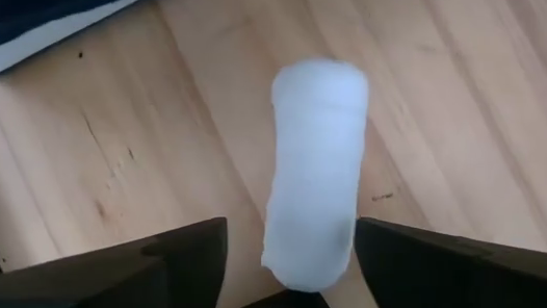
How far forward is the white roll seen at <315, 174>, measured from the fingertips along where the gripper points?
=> 0.8 cm.
